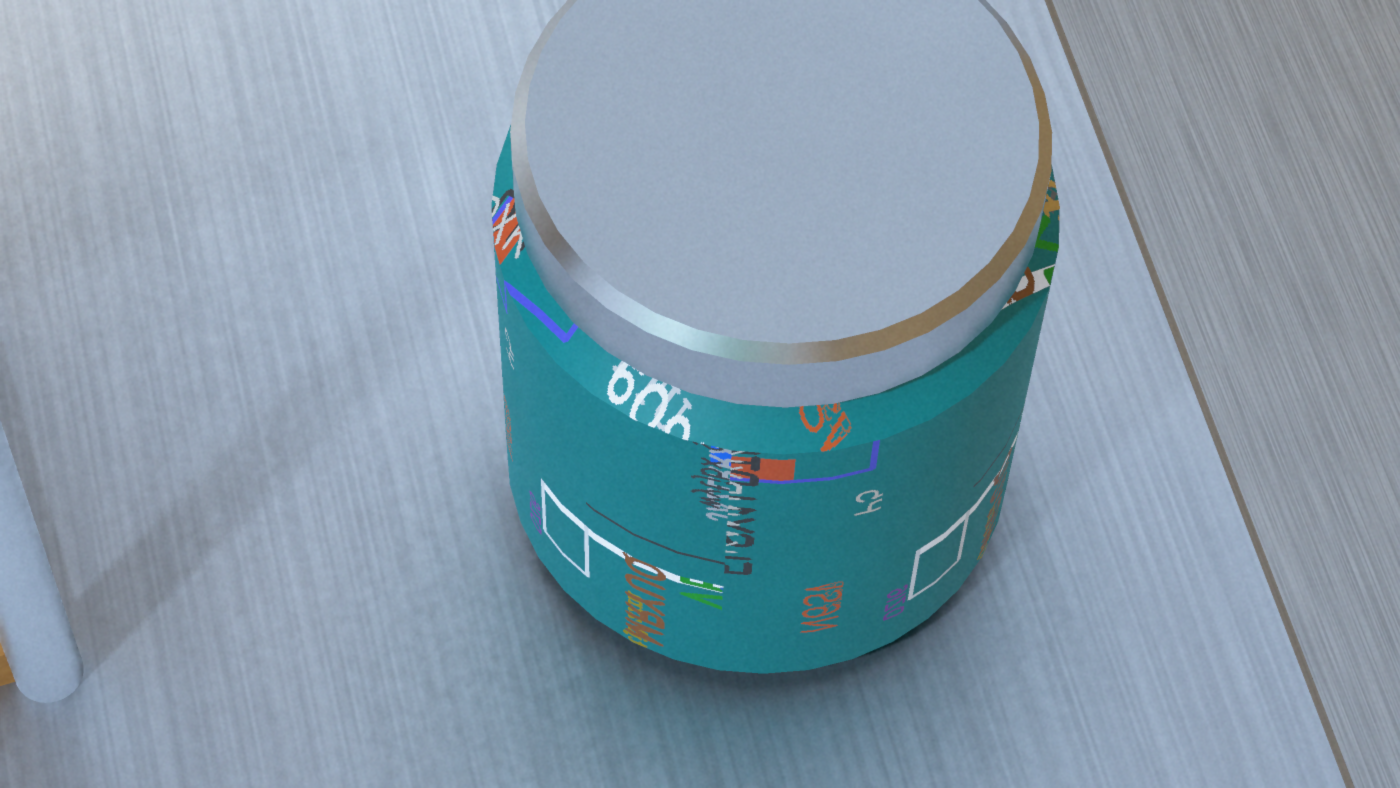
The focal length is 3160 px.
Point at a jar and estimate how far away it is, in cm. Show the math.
Pixel: (769, 313)
Edge pixels: (500, 337), (1038, 337)
Size in the image = 1038 - 500 = 538 px
Real size: about 7.5 cm
Distance = focal length * real size / size in the image = 3160 * 7.5 / 538 = 44.1 cm
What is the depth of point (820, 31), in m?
0.432
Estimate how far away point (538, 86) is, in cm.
42.7
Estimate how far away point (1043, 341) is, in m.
0.519
